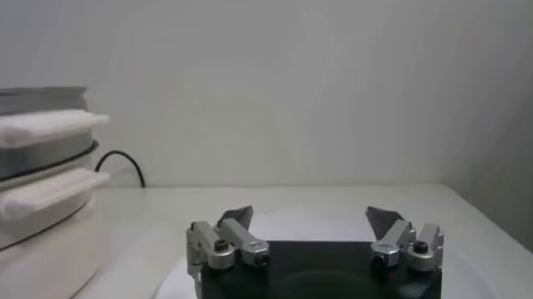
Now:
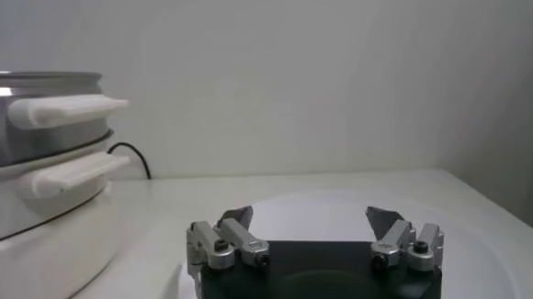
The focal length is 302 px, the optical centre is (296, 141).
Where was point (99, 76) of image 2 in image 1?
[84, 89]
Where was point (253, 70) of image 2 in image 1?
[248, 79]
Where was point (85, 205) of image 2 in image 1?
[62, 223]
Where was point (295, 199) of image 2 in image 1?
[286, 215]
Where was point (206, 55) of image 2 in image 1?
[201, 63]
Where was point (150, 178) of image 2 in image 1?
[143, 186]
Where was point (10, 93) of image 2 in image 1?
out of view
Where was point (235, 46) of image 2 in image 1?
[231, 54]
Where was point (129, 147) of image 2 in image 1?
[122, 155]
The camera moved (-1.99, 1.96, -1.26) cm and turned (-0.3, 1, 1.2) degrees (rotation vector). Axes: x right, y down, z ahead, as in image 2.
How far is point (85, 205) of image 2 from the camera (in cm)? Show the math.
Same point in image 1: (62, 223)
Lens distortion: small
Corrected for the turn = (62, 223) rotated by (0.3, -1, -1.2) degrees = (56, 227)
Disparity in x = 56 - 85 = -29 px
Pixels from centre = 56 - 296 = -240 px
Depth = (focal length * move right - pixels from centre * move ahead) / disparity = (302 * (-1.99) - (-240) * (-1.26)) / (-29) = (-600.98 - 302.4) / (-29) = -903.38 / (-29) = 31.2 cm
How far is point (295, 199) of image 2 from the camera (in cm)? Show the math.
Same point in image 1: (286, 215)
Lens distortion: small
Corrected for the turn = (286, 215) rotated by (0.3, -1, -1.2) degrees = (282, 214)
Disparity in y = 214 - 199 = 15 px
Pixels from centre = 214 - 141 = 73 px
Depth = (focal length * move down - pixels from centre * move ahead) / disparity = (302 * 1.96 - 73 * (-1.26)) / 15 = (591.92 - (-91.98)) / 15 = 683.9 / 15 = 45.6 cm
